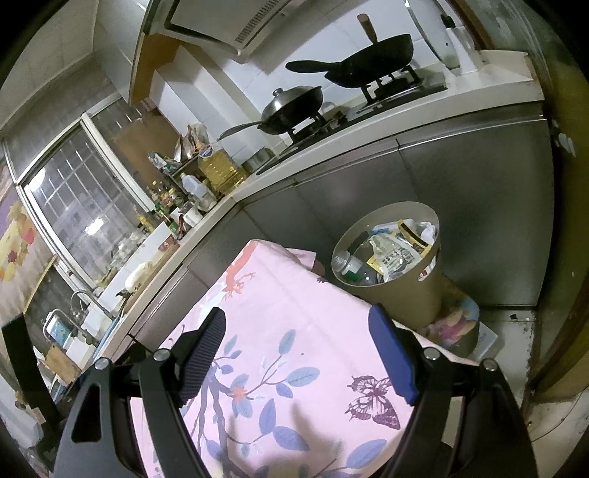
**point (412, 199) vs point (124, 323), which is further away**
point (124, 323)

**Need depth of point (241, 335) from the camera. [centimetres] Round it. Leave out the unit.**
38

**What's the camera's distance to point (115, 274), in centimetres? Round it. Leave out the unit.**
104

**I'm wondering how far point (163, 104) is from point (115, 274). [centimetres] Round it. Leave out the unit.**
117

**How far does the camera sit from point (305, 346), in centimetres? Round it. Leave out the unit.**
28

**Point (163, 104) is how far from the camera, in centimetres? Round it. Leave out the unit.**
111

